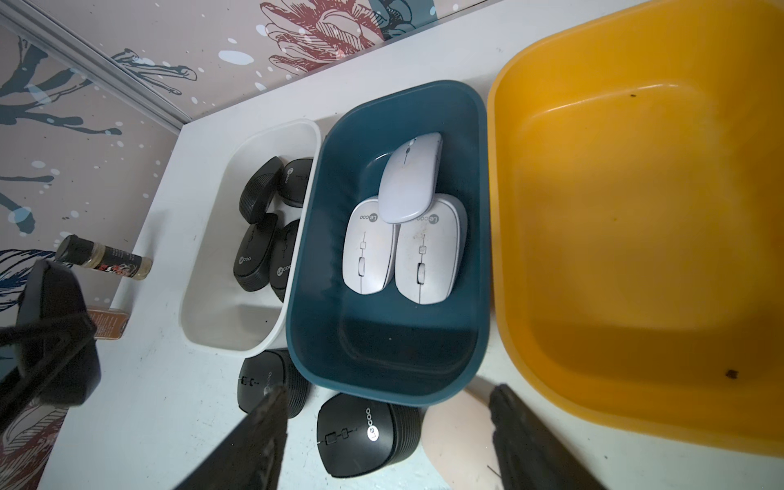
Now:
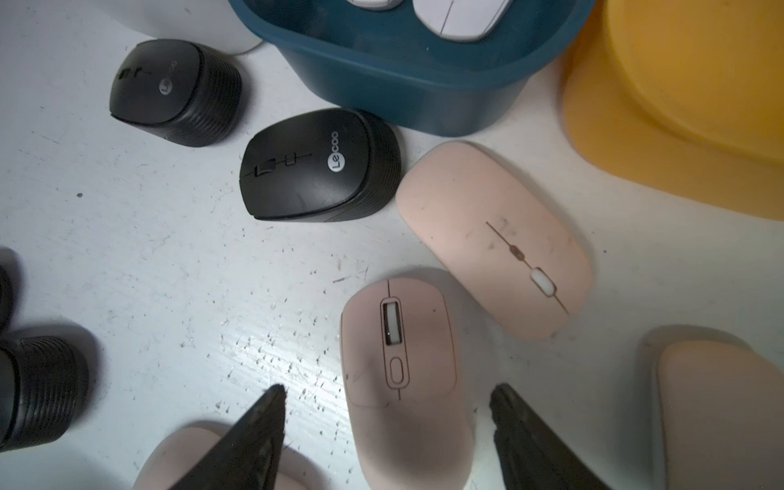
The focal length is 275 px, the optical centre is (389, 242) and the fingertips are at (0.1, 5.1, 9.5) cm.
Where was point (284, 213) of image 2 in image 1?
[349, 473]
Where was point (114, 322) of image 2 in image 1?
out of view
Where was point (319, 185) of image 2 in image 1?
[367, 450]
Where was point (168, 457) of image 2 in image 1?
out of view
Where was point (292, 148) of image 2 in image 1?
[344, 425]
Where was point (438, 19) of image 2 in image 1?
[415, 296]
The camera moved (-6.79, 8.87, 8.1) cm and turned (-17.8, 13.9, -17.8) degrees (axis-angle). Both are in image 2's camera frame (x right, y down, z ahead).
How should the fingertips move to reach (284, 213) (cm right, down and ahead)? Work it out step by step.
Match in image 1: (349, 473)
Lens distortion: small, but non-square pixels can throw off triangulation
Depth by eye ≈ 15.4 cm
Right of the camera = (x - centre x) × depth / focal length = (284 - 389) × 15.4 / 275 = -5.9 cm
Down from the camera = (y - centre y) × depth / focal length = (213 - 242) × 15.4 / 275 = -1.6 cm
Offset = (right, down, depth) - fingertips = (-5.9, -1.6, 15.4) - (0.1, 5.1, 9.5) = (-6.0, -6.7, 5.9) cm
If I closed now, would that point be between the fingertips? no
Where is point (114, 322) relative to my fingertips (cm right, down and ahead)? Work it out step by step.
Match in image 1: out of view, so can't triangulate
Depth by eye ≈ 18.1 cm
Right of the camera ≈ -18.2 cm
Down from the camera ≈ 5.0 cm
Offset = (right, down, depth) - fingertips = (-18.2, 5.0, 18.1) - (0.1, 5.1, 9.5) = (-18.3, -0.1, 8.6) cm
If I closed now, would that point be between the fingertips? no
